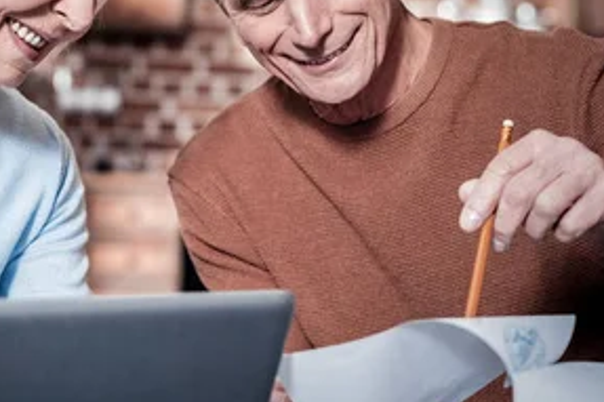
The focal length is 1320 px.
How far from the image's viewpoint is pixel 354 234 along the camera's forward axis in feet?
5.24

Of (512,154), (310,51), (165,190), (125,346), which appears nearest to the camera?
(125,346)

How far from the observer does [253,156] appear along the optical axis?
1.67 metres

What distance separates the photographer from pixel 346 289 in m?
1.59

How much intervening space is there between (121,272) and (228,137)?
3.39m

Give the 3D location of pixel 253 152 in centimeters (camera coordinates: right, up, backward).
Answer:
(-6, 6, -168)

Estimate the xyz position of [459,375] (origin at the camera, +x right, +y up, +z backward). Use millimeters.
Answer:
(127, -141, -1080)

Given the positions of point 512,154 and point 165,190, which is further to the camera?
point 165,190

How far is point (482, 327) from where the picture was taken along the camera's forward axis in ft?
3.32

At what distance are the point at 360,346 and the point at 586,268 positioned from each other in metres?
0.59

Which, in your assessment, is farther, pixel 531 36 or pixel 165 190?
pixel 165 190

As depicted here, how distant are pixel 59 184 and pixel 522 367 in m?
0.66

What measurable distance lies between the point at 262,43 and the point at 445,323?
593 mm

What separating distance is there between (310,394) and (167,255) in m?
3.97

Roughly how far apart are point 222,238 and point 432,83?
1.06ft

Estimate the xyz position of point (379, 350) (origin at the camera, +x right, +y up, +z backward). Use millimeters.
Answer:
(61, -117, -1044)

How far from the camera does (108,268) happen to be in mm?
5024

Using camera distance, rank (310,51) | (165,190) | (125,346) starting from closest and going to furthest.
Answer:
(125,346), (310,51), (165,190)

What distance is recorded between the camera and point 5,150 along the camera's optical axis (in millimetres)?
1421

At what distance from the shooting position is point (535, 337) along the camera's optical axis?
41.3 inches

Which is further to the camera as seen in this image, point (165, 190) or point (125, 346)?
point (165, 190)

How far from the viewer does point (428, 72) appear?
1.62 metres

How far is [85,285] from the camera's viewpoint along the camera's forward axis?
150 centimetres
